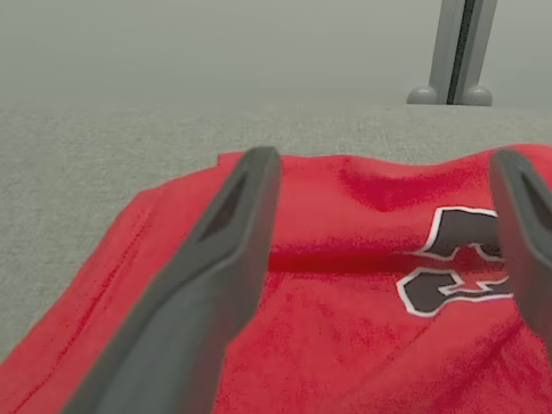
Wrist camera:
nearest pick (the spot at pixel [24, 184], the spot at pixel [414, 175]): the spot at pixel [414, 175]
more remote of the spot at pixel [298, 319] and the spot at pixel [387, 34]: the spot at pixel [387, 34]
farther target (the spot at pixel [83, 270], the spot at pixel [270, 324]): the spot at pixel [83, 270]
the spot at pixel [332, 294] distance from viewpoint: 9.0 inches
